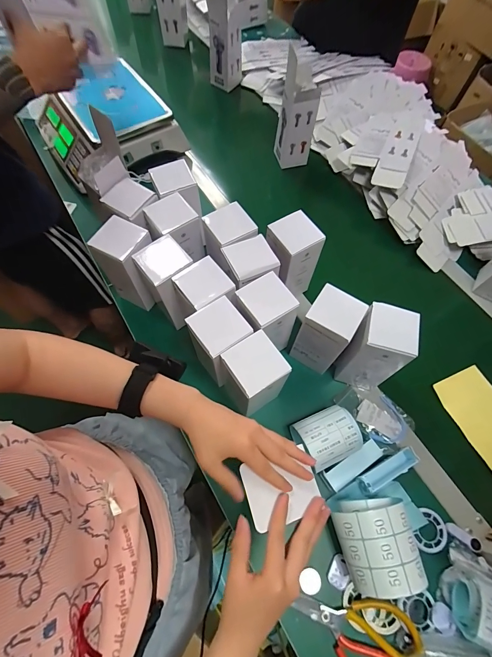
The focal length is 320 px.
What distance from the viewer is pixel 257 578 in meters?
0.297

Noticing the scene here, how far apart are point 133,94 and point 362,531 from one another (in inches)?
37.84

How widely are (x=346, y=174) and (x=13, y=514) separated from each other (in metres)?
0.896

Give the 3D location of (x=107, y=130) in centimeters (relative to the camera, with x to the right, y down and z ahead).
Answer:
(-24.9, -35.7, 57.3)

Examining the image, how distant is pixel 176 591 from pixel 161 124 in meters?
0.836

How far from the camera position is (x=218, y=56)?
0.887 metres

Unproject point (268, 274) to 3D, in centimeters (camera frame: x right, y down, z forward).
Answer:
(3.4, -8.3, 48.4)

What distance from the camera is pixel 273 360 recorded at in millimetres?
427

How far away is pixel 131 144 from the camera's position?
0.709m

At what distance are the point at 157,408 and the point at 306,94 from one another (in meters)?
0.701

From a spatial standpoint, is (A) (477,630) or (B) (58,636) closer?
(B) (58,636)

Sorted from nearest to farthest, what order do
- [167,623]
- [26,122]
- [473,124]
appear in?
[167,623], [26,122], [473,124]

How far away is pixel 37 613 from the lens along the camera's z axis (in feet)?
0.557

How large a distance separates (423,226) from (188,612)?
79.1 centimetres

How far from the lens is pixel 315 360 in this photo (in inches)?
21.70

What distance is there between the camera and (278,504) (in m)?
0.333

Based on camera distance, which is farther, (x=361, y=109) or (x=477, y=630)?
(x=361, y=109)

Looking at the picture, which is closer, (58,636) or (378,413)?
(58,636)

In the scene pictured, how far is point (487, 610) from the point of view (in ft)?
1.314

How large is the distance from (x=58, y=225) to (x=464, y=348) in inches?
37.91

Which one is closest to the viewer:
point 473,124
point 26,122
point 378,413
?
point 378,413

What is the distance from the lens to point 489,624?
1.292 feet

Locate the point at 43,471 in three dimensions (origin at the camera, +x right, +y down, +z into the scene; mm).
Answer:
(-133, 93, 209)
